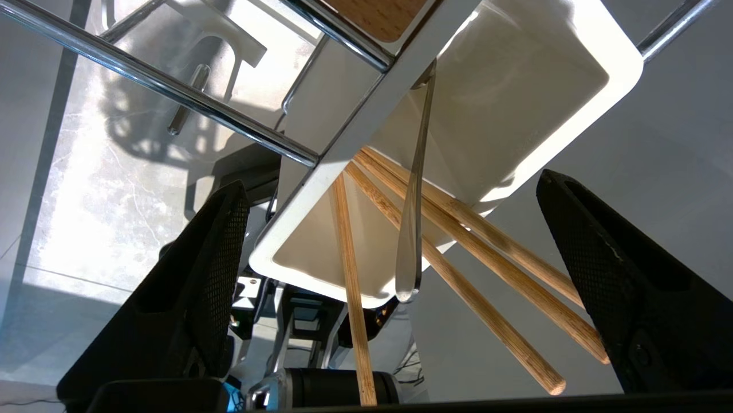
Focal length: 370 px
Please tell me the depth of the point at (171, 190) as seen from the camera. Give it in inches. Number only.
32.4
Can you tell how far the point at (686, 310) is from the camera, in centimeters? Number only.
7.6
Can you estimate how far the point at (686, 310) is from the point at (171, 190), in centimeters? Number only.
89.8
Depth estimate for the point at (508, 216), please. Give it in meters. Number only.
0.219
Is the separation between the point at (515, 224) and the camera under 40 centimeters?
Yes.
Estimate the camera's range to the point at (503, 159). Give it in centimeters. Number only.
15.7
